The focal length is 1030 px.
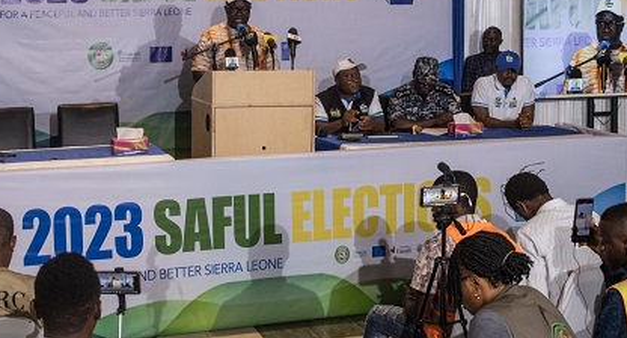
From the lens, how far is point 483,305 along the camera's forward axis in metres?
3.28

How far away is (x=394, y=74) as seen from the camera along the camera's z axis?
945 centimetres

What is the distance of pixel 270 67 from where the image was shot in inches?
294

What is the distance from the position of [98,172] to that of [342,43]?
396 centimetres

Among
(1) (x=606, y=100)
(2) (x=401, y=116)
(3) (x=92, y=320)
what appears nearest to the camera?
(3) (x=92, y=320)

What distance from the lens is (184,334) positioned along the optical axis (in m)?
6.02

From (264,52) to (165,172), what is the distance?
6.57 ft

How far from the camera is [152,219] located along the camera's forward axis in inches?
230

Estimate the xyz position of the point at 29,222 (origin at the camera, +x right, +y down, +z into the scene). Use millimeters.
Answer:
(-1566, 296, 5624)

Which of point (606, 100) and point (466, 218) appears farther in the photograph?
point (606, 100)

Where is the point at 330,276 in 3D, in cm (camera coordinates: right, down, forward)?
(10, 65, 625)

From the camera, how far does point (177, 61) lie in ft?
28.6

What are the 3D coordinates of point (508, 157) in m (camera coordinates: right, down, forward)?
(1.24, -0.07, 6.65)

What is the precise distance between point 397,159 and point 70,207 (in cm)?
199

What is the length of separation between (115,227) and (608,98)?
619cm

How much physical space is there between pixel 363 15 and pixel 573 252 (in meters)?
4.80

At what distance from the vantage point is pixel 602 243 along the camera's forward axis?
3.90 meters

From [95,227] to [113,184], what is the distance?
26 cm

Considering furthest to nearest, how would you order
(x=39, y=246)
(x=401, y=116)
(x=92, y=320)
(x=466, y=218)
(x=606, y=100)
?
1. (x=606, y=100)
2. (x=401, y=116)
3. (x=39, y=246)
4. (x=466, y=218)
5. (x=92, y=320)

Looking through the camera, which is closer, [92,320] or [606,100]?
[92,320]

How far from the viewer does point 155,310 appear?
591 cm

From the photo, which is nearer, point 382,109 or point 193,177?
point 193,177

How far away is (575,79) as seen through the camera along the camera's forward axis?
9.79 metres
